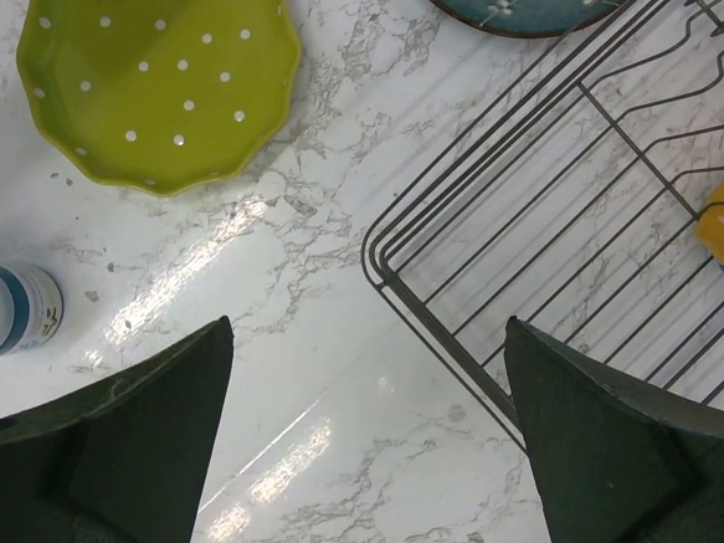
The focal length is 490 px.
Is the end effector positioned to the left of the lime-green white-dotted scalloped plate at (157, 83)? Nope
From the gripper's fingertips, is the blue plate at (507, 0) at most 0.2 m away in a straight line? Nope
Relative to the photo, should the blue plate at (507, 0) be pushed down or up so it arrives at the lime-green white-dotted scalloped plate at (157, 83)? down
